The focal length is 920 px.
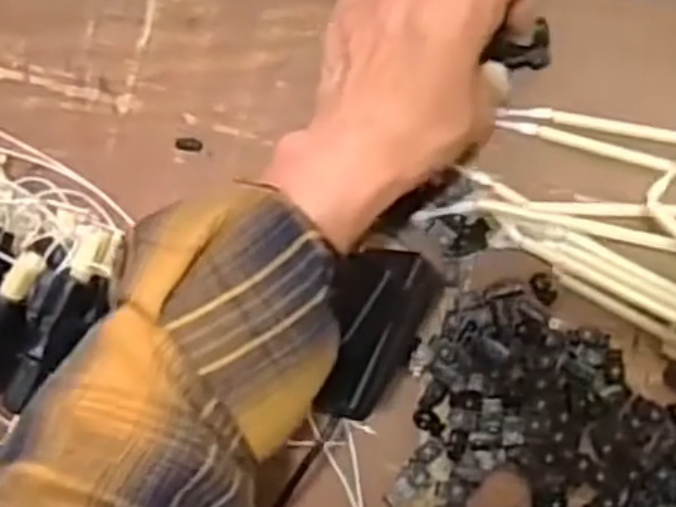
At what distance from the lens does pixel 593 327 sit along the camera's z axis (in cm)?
41.6

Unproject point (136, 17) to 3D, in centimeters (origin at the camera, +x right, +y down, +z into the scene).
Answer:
(-10.2, -11.9, 48.3)

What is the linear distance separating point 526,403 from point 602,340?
4.5 cm

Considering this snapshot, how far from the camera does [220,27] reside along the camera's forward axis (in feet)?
1.555

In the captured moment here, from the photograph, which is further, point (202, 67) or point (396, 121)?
point (202, 67)

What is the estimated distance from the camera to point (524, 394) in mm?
417

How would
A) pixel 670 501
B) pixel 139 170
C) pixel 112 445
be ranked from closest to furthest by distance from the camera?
pixel 112 445
pixel 670 501
pixel 139 170

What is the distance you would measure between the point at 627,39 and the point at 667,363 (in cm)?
15.8

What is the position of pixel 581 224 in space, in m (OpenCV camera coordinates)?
(0.109, -0.013, 0.414)

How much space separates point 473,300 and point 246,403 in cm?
15.0

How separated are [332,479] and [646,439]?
145 mm

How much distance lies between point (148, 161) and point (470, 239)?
166 mm

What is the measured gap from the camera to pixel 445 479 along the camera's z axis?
0.418m

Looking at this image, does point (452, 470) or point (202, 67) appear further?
point (202, 67)

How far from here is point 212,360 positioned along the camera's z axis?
0.311 meters

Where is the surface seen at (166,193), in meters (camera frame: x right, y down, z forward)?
(-0.085, -0.030, 0.465)

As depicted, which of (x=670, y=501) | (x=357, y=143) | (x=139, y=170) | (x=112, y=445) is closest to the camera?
(x=112, y=445)

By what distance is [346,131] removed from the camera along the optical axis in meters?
0.352

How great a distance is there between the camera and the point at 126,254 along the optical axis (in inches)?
13.70

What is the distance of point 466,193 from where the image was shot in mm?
434

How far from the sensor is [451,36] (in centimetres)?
36.4

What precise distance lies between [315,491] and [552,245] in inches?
6.26
